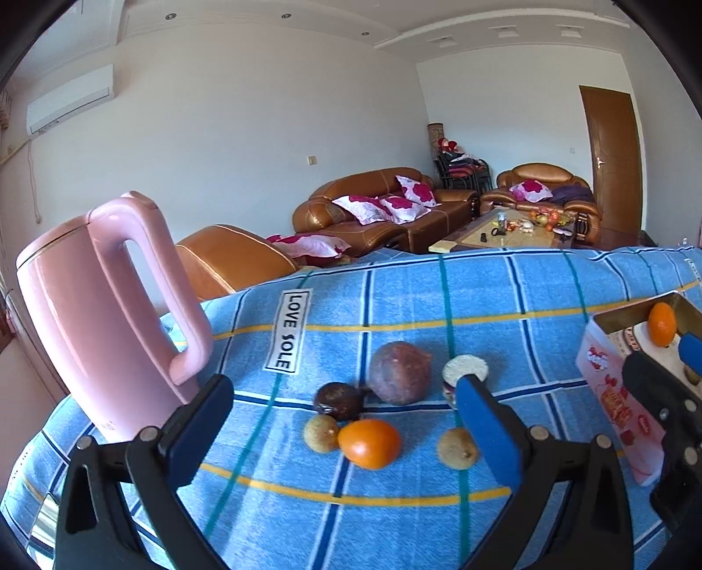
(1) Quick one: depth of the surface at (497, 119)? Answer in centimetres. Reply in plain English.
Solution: Looking through the camera, the surface at (497, 119) is about 281.5 centimetres away.
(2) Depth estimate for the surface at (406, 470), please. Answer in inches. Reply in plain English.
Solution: Seen from the camera, the surface at (406, 470) lies at a depth of 5.8 inches.
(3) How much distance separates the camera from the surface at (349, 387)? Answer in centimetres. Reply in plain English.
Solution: Along the camera's viewing axis, the surface at (349, 387) is 20.2 centimetres out.
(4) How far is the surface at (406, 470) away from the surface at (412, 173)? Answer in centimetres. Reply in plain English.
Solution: From the surface at (406, 470) to the surface at (412, 173) it is 346.4 centimetres.
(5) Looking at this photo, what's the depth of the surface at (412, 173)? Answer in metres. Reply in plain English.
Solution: The surface at (412, 173) lies at roughly 3.043 metres from the camera.
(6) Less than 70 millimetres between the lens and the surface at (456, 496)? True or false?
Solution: false
